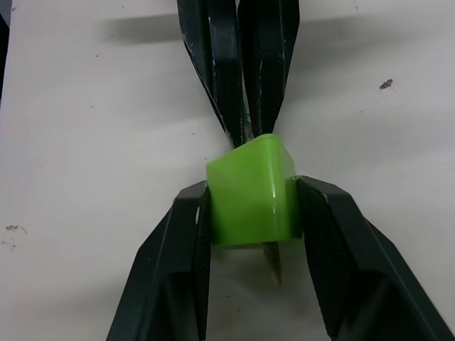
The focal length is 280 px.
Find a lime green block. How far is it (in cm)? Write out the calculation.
Location: (252, 180)
Endpoints: (246, 143), (257, 242)
Span in pixels = √((257 − 246)² + (242 − 143)²) = 100 px
Physical span ≈ 2.9 cm
Depth = focal length × physical span ÷ span in pixels = 280 × 2.9 ÷ 100 = 8.1 cm
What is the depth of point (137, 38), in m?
0.122
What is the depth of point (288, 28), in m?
0.084
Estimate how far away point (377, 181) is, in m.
0.100
